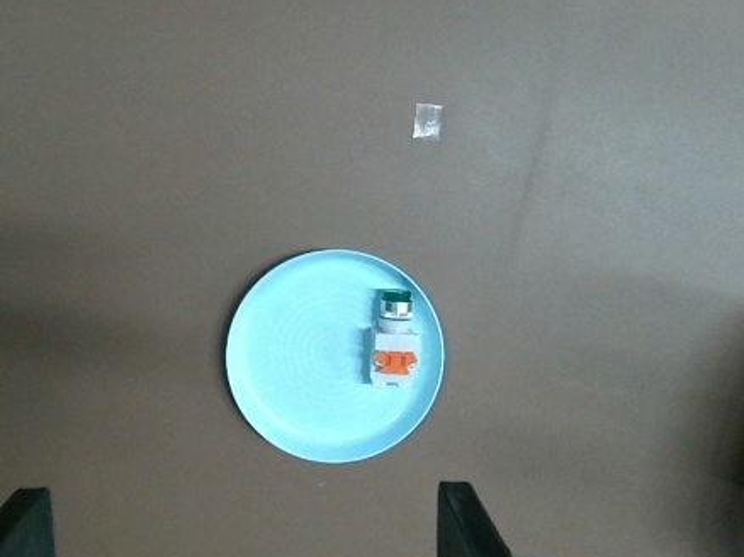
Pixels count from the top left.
how much do we shift the wrist sideways to center the fingers on the small pale scrap located at (430, 114)
12.6 cm to the right

The small pale scrap located at (430, 114) — how far ahead of the fingertips along the approach axis?
roughly 40.1 cm

distance from fingertips to the light blue plate located at (298, 343)?
roughly 40.5 cm

